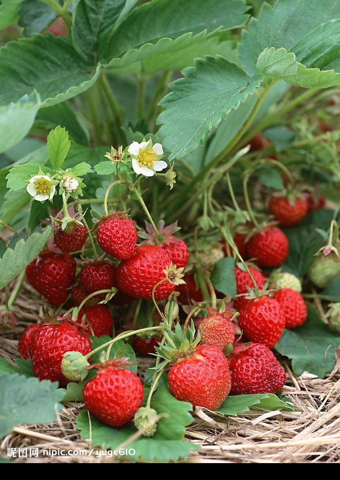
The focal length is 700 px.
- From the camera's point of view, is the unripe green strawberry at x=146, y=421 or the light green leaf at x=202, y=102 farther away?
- I'd go with the light green leaf.
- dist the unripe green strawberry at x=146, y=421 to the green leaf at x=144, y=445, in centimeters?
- Estimated: 1.7 centimeters.
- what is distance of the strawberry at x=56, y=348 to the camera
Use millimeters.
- It's 401 millimeters away.
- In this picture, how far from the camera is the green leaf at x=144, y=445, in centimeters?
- Close to 36.2 centimeters.
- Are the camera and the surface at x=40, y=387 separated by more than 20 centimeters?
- Yes.
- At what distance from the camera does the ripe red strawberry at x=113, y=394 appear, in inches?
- The depth is 14.8 inches.
